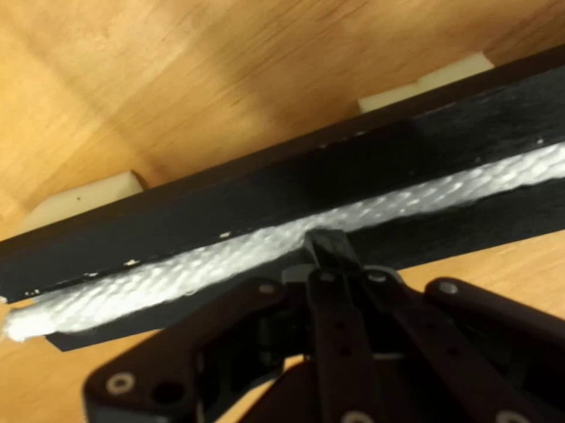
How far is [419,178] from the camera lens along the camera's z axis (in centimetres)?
15.3

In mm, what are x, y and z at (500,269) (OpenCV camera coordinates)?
(119, 32, 247)

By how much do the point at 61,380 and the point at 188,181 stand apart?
244 millimetres

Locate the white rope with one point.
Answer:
[202,268]

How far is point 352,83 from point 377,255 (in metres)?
0.078

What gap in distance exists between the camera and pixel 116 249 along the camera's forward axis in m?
0.171

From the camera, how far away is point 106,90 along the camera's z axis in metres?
0.198

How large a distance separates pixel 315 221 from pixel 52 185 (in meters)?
0.151

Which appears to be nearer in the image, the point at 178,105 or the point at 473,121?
the point at 473,121

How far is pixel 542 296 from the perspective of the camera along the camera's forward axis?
25.7 centimetres

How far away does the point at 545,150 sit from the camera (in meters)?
0.146

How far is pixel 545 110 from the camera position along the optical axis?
13.9 centimetres

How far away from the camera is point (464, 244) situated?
0.549ft

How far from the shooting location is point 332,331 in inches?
3.77

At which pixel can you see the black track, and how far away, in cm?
(237, 203), 15.9 cm

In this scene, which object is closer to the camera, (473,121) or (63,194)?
(473,121)

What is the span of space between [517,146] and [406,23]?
2.82 inches

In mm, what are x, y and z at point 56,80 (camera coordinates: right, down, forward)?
(-106, -62, 196)

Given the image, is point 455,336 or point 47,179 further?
point 47,179
